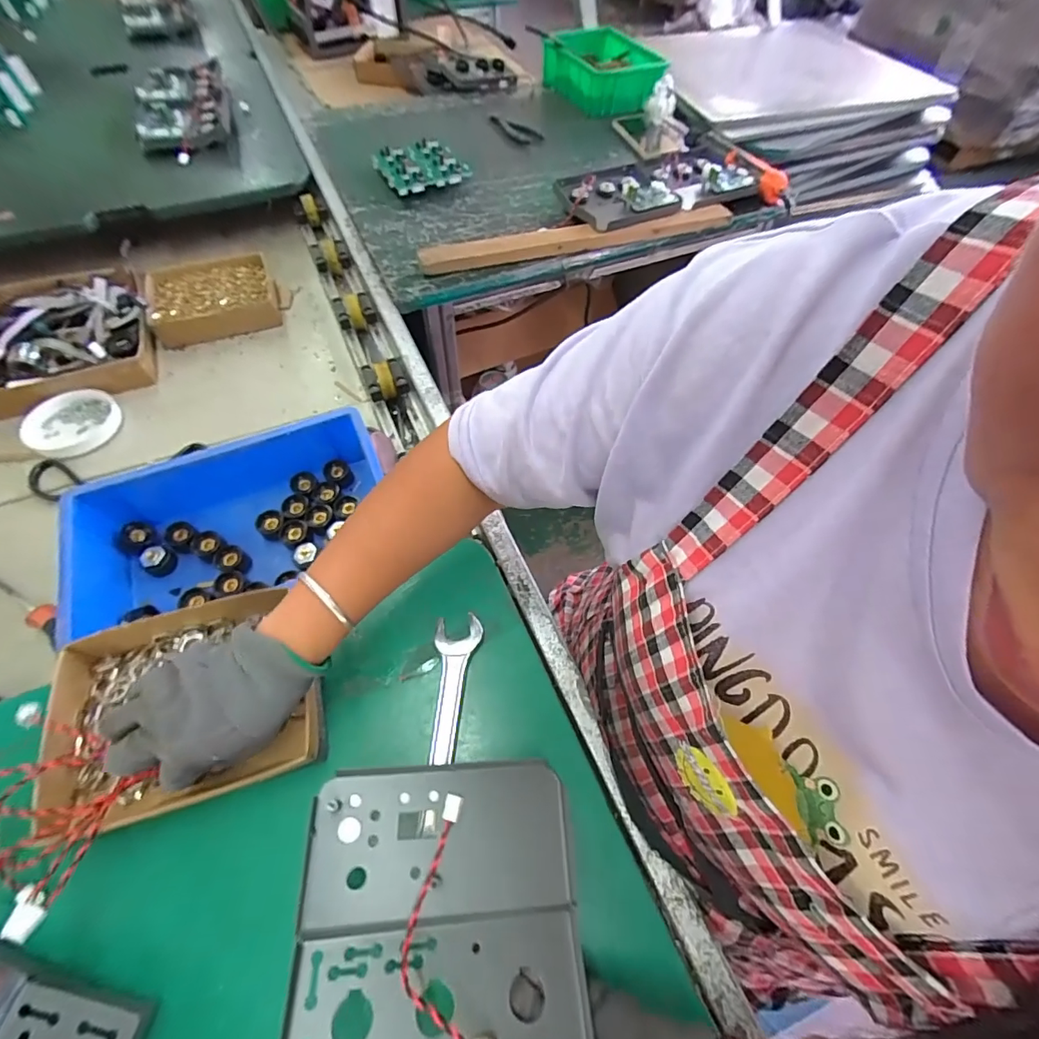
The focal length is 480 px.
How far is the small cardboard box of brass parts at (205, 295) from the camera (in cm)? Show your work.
Opposite edges: (147, 314), (276, 286)
Actual size: about 20.3 cm
Apparent size = sqrt((276 - 147)^2 + (314 - 286)^2) = 132 px
Distance = focal length * actual size / apparent size = 480 * 20.3 / 132 = 73.8 cm
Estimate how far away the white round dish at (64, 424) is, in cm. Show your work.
Opposite edges: (23, 445), (118, 404)
Actual size: about 13.2 cm
Apparent size = sqrt((118 - 23)^2 + (445 - 404)^2) = 103 px
Distance = focal length * actual size / apparent size = 480 * 13.2 / 103 = 61.5 cm
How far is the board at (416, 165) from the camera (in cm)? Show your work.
Opposite edges: (382, 179), (464, 162)
Actual size: about 13.9 cm
Apparent size = sqrt((464 - 382)^2 + (179 - 162)^2) = 84 px
Distance = focal length * actual size / apparent size = 480 * 13.9 / 84 = 79.4 cm
